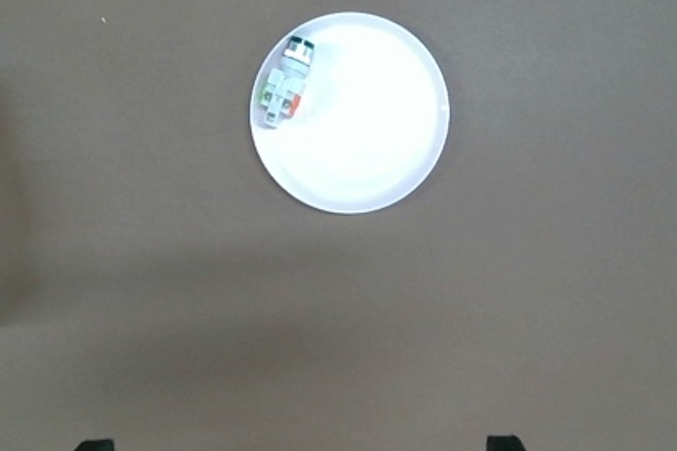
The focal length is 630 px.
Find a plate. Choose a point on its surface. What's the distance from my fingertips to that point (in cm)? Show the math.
Where the fingertips would meet: pixel (301, 450), depth ≈ 16.4 cm
Plate: pixel (362, 138), depth ≈ 59.8 cm
Forward = object depth - fingertip depth = 59.8 - 16.4 = 43.4 cm
Right of the fingertips ≈ 3.0 cm
Down from the fingertips ≈ -13.9 cm
Straight-line distance = √(forward² + right² + down²) = √(43.4² + 3.0² + (-13.9)²) = 45.7 cm
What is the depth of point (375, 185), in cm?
60.2
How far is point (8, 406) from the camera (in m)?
0.64
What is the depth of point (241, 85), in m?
0.60
